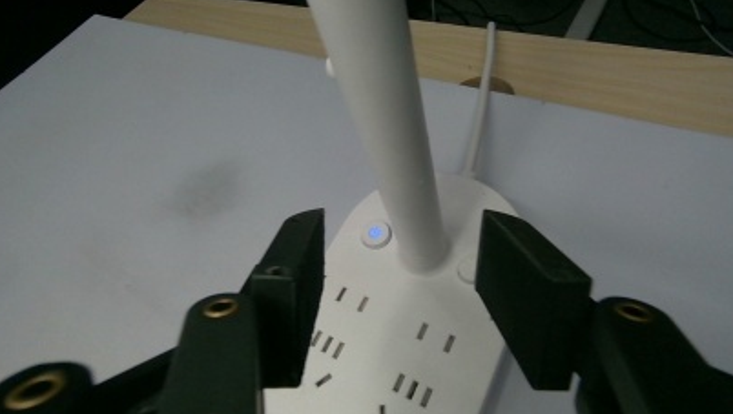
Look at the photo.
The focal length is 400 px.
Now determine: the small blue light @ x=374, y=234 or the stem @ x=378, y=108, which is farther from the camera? small blue light
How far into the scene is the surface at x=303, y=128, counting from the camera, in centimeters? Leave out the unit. 31
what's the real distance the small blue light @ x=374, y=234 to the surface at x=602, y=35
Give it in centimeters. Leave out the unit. 157
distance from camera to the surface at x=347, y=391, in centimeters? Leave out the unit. 17
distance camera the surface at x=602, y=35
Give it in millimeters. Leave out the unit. 1390
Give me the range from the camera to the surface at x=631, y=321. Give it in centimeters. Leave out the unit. 7
